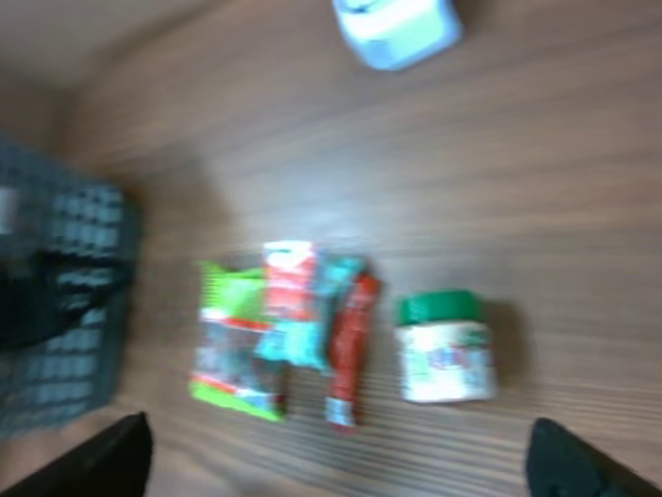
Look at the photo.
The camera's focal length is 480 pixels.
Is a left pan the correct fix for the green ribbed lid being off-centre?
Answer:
No.
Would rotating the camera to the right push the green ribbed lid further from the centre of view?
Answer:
No.
